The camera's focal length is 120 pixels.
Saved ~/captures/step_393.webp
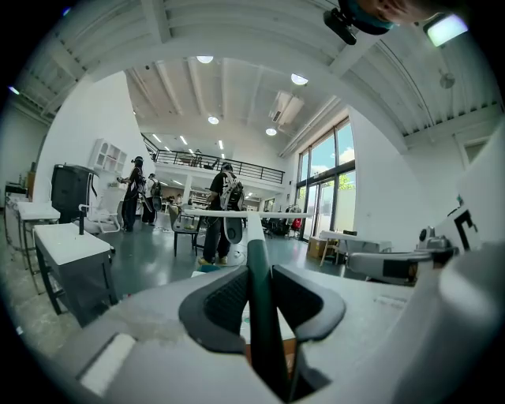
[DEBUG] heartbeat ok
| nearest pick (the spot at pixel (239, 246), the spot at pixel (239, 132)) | the spot at pixel (239, 246) |
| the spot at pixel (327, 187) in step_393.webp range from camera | 368 centimetres |
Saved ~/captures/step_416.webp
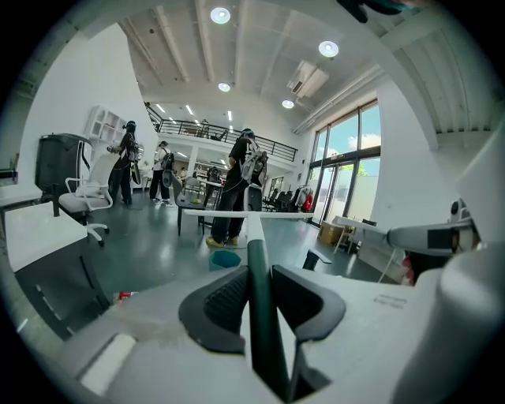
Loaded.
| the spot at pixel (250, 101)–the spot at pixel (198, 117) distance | 403 centimetres |
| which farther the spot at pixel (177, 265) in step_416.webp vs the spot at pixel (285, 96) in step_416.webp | the spot at pixel (285, 96) in step_416.webp |
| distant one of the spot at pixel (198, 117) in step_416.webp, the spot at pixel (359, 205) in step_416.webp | the spot at pixel (198, 117) in step_416.webp |
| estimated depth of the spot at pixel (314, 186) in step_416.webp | 447 centimetres |
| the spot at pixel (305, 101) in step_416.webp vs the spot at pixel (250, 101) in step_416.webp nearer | the spot at pixel (305, 101) in step_416.webp |
